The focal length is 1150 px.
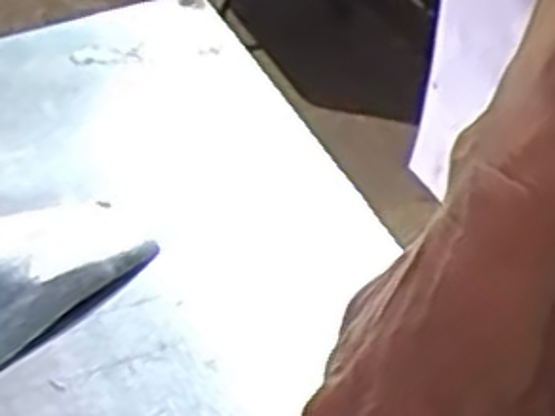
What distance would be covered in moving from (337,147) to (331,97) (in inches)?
4.68

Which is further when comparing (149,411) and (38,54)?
(38,54)

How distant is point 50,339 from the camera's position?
0.499 meters

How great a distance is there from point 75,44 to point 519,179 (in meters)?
0.453

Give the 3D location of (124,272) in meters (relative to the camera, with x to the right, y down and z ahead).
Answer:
(-0.070, 0.029, 0.527)

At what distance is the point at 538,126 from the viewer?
301 mm

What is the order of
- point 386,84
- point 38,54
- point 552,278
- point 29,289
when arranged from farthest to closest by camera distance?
point 386,84
point 38,54
point 29,289
point 552,278

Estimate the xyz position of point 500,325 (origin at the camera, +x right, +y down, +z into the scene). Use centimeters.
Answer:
(5.7, 3.0, 29.6)

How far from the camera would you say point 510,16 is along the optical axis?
1.651 meters

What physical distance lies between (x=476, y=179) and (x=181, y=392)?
0.203m

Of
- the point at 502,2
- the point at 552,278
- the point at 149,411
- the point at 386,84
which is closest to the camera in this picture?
the point at 552,278

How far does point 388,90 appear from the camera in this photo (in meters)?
1.965

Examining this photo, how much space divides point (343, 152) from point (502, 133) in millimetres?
1599

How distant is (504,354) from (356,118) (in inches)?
64.87

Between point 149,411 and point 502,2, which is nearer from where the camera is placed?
point 149,411

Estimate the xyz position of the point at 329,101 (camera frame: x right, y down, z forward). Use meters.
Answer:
(0.090, -0.182, 1.977)

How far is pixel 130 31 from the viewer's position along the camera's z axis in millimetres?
705

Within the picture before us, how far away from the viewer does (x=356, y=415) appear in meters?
0.321

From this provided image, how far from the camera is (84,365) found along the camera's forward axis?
487 millimetres

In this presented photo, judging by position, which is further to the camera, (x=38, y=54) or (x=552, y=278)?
(x=38, y=54)

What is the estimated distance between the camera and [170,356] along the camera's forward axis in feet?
1.599

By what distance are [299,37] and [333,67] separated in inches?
4.99

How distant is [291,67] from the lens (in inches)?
80.70
